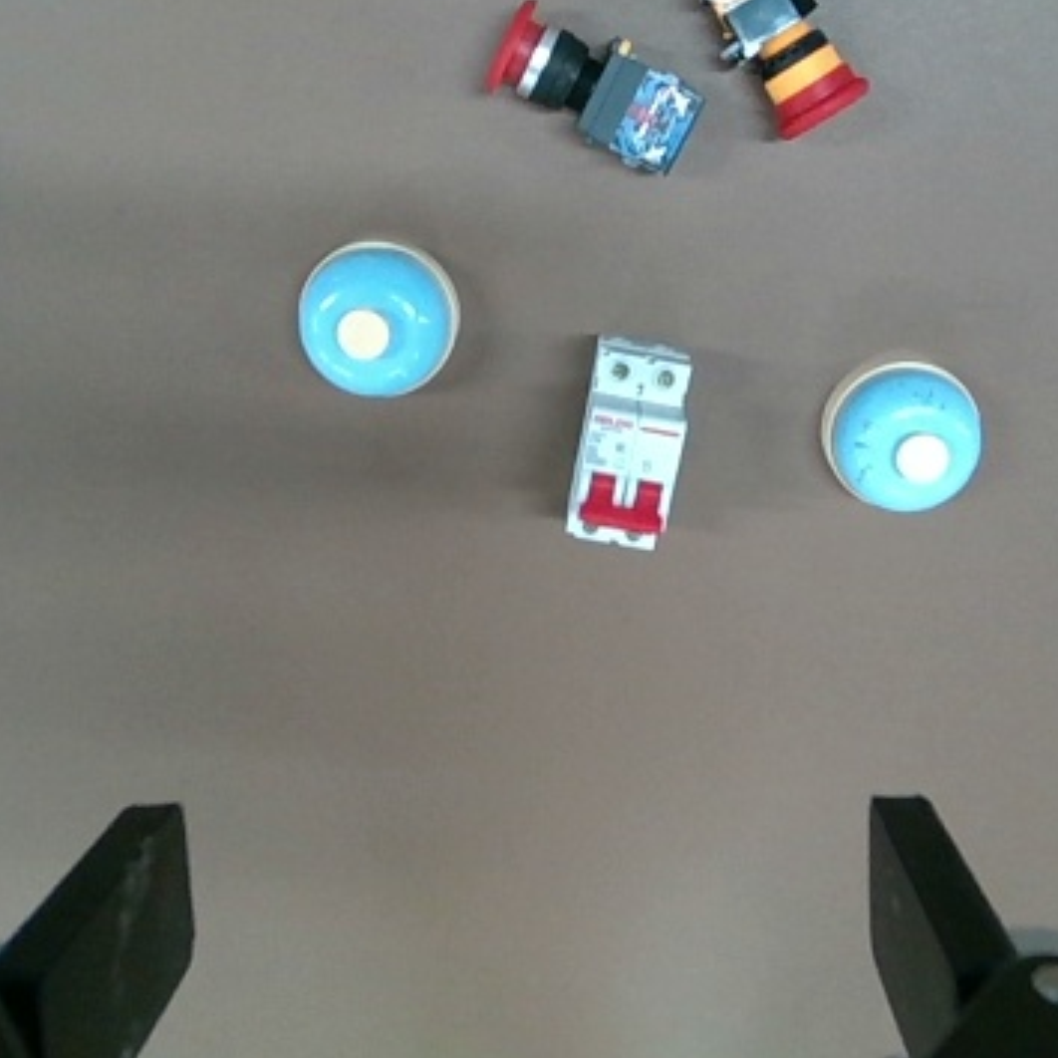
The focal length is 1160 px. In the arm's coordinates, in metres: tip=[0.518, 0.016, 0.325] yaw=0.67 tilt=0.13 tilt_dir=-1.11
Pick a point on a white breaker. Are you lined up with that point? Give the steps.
White breaker: at (635, 425)
Where the gripper would land: (591, 351)
Gap right in the image ≈ 0.018 m
Gap up in the image ≈ -0.016 m
Image right, in the arm's axes = (cos(yaw), sin(yaw)) = (cos(0.67), sin(0.67)) = (0.784, 0.621)
Image up, in the arm's axes = (-sin(yaw), cos(yaw)) = (-0.621, 0.784)
Move = gap right × image right + gap up × image up = 0.018 × (0.784, 0.621) + (-0.016) × (-0.621, 0.784) = (0.024, -0.001) m
Target = tip + move = (0.518, 0.016) + (0.024, -0.001) = (0.542, 0.015) m
Distance to move = √(0.024² + (-0.001)²) = 0.024 m
Lined up (within 0.02 m)? 0.024 ≥ 0.02, so no
